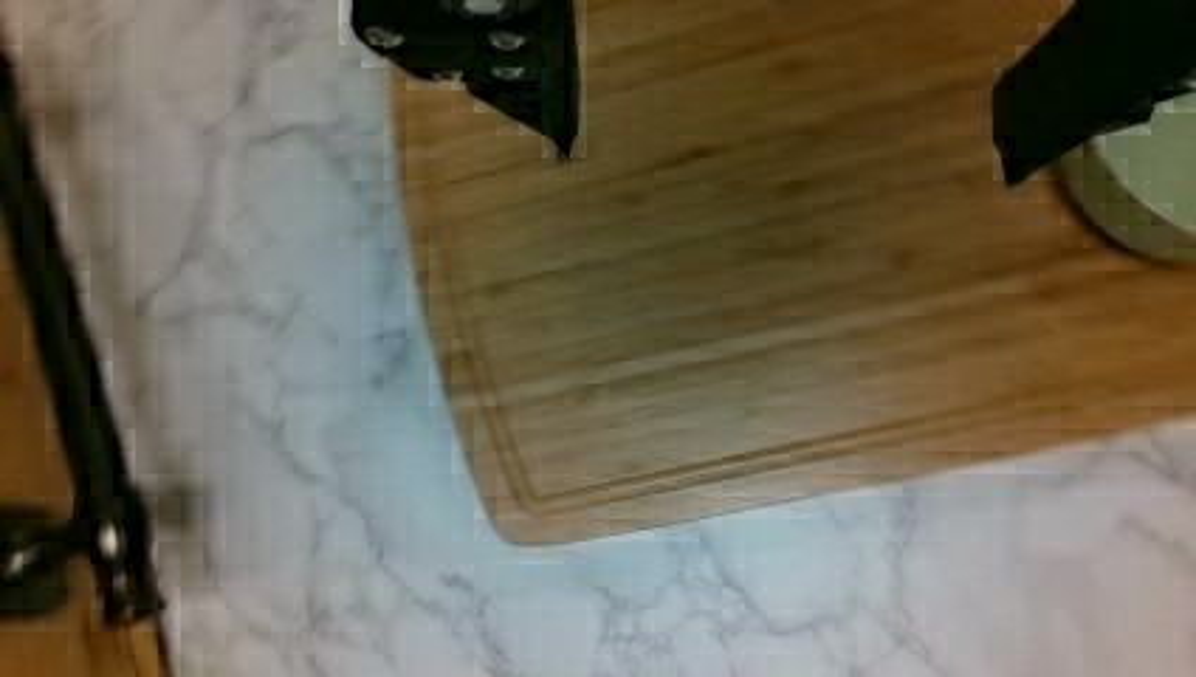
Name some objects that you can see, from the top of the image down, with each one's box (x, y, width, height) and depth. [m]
- wooden cutting board: [395, 0, 801, 544]; 0.412 m
- green round object: [1058, 93, 138, 172]; 0.354 m
- wooden cutting board: [0, 237, 166, 440]; 0.391 m

